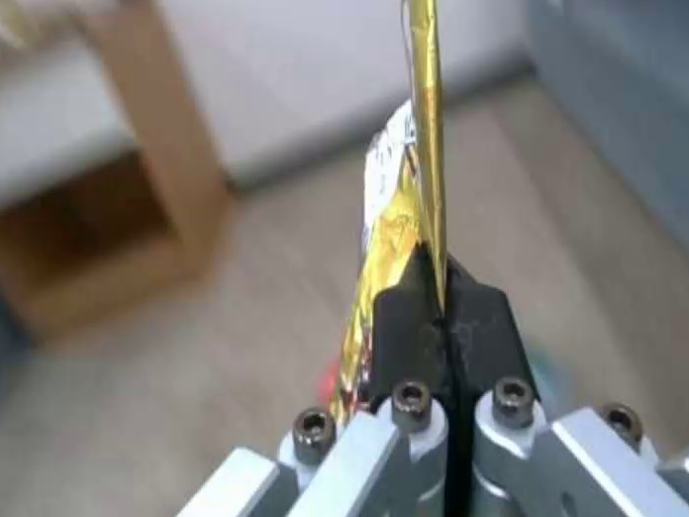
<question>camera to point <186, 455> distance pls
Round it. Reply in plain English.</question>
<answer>The range from the camera to point <186, 455> is 71cm.</answer>
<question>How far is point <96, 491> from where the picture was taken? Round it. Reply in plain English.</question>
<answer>The camera sees point <96, 491> at a depth of 73cm.</answer>
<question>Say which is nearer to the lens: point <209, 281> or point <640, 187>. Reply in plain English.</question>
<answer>Between point <209, 281> and point <640, 187>, the one closer to the camera is point <640, 187>.</answer>
